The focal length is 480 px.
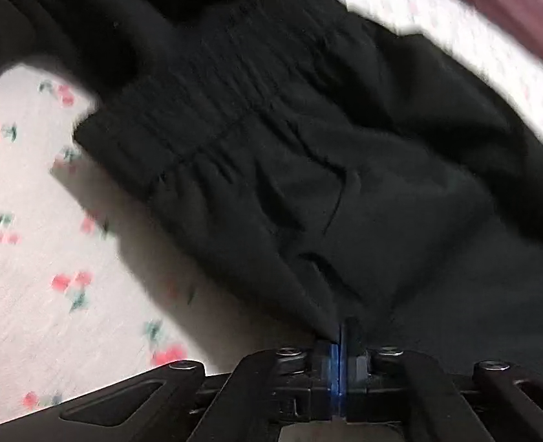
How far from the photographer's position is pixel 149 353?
14.3cm

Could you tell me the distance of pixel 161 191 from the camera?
168 millimetres

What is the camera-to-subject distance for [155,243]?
0.17 metres

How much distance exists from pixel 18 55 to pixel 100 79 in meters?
0.04

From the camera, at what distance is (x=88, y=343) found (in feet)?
0.45

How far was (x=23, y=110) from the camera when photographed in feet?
0.58

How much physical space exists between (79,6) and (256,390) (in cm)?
18.8

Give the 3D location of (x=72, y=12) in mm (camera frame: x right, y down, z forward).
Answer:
(-95, -94, 193)

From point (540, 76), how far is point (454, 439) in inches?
22.43

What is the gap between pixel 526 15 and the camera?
1.774ft

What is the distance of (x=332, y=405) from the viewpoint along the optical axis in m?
0.10

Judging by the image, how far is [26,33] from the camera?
0.19 meters

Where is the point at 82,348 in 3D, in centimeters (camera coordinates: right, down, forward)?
(-5.9, 3.9, 13.5)

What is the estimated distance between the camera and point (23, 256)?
0.14 metres

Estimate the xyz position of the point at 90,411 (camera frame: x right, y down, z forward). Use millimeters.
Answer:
(-34, 34, 78)
